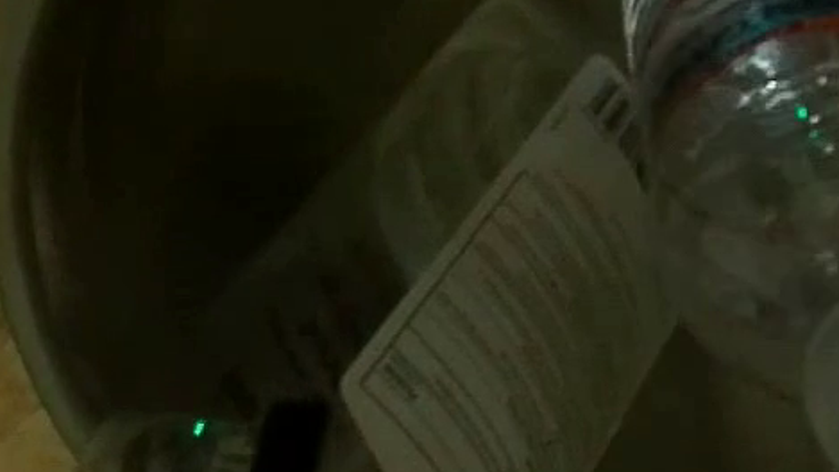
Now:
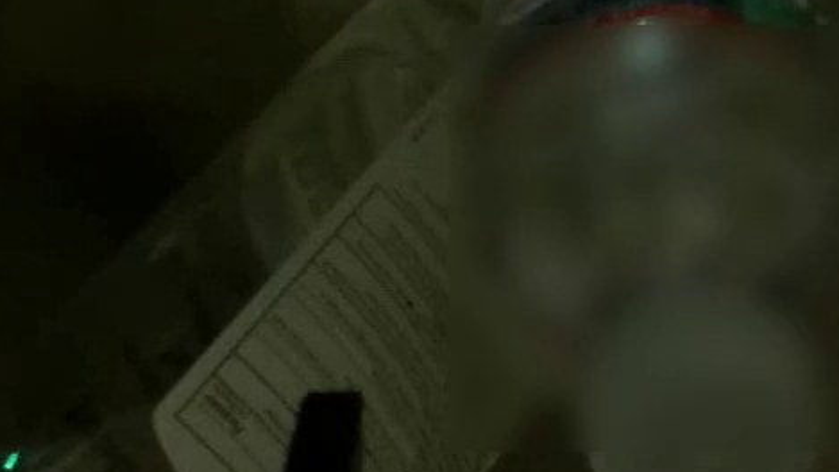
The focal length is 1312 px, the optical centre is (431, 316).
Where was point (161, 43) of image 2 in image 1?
[300, 32]
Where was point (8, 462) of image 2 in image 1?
[196, 428]
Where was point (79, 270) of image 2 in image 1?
[228, 247]
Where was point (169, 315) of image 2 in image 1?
[309, 291]
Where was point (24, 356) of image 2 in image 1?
[182, 328]
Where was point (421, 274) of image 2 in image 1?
[560, 256]
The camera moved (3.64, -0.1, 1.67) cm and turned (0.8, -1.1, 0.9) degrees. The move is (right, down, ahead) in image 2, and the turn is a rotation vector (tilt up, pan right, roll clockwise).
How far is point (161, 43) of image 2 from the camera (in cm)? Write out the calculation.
In image 1: (300, 32)
Lens distortion: small
Without the rotation = (300, 32) rotated by (-0.8, 1.1, -0.9) degrees = (321, 53)
Disparity in x = 321 − 161 = 160 px
Pixels from centre = 321 − 431 = -110 px
Depth = (focal length × move right − pixels from centre × move ahead) / disparity = (1312 × 3.64 − (-110) × 1.67) / 160 = (4775.68 − (-183.7)) / 160 = 4959.38 / 160 = 31.0 cm
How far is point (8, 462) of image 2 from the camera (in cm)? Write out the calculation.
In image 1: (196, 428)
Lens distortion: small
Without the rotation = (196, 428) rotated by (-0.8, 1.1, -0.9) degrees = (224, 450)
Disparity in x = 224 − 8 = 216 px
Pixels from centre = 224 − 431 = -207 px
Depth = (focal length × move right − pixels from centre × move ahead) / disparity = (1312 × 3.64 − (-207) × 1.67) / 216 = (4775.68 − (-345.69)) / 216 = 5121.37 / 216 = 23.7 cm
